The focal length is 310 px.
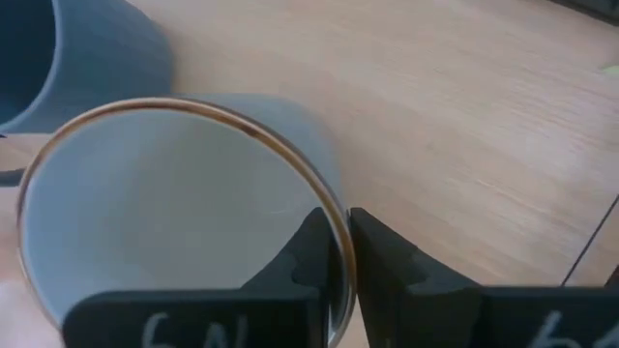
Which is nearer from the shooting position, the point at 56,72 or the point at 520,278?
the point at 56,72

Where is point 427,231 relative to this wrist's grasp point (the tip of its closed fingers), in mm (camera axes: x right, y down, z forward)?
(62, 16, 82)

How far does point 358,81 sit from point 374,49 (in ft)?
0.067

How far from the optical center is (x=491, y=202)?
184mm

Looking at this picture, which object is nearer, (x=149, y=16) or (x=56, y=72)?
(x=56, y=72)

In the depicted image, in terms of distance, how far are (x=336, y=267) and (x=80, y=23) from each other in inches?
5.55

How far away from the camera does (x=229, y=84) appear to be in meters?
0.199

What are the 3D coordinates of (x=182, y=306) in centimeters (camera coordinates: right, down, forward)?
(-1.4, 1.5, 3.5)

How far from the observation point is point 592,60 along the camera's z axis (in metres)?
0.170

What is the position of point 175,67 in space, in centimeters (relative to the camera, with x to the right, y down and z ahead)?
(-8.7, -7.0, 20.3)

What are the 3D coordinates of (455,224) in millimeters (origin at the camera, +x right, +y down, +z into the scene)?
(88, 30, 189)

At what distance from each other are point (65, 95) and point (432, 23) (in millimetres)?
189

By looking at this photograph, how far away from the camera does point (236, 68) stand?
19.8cm

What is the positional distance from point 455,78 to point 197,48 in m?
0.158

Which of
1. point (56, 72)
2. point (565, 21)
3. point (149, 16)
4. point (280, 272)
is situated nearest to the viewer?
point (280, 272)

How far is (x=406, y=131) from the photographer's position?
187mm

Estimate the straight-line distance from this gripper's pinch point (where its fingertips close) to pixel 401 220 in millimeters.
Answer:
96

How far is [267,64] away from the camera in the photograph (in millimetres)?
195

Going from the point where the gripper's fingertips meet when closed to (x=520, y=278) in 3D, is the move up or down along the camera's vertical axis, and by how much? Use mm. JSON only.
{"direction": "down", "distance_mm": 44}

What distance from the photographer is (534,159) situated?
0.179m

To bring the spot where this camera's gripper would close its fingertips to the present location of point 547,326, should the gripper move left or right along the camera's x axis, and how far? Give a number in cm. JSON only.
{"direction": "right", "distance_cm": 1.7}

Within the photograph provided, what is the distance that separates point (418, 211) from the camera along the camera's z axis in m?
0.191

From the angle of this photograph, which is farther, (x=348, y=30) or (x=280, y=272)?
(x=348, y=30)

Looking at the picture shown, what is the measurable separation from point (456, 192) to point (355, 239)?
0.121m

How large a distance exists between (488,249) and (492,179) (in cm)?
4.3

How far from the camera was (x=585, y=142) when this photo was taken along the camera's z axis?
0.174 metres

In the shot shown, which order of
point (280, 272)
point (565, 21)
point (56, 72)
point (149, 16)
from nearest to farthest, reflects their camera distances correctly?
point (280, 272)
point (56, 72)
point (565, 21)
point (149, 16)
